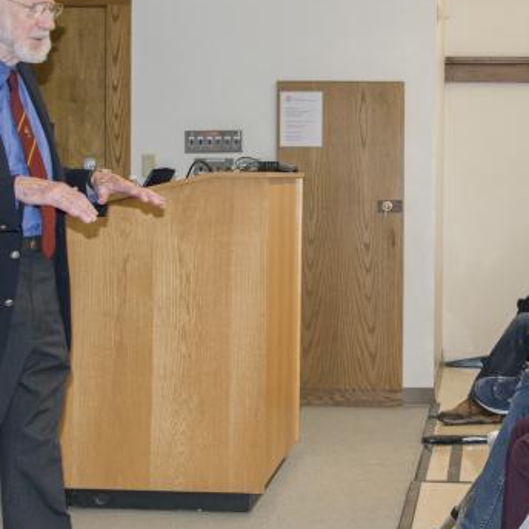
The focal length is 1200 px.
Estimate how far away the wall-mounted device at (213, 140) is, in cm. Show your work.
Endpoints: (183, 142), (243, 142)
Real span ~ 31.2 cm
Apparent span = 243 - 183 = 60 px
Depth = focal length * real span / apparent span = 1200 * 31.2 / 60 = 624.0 cm
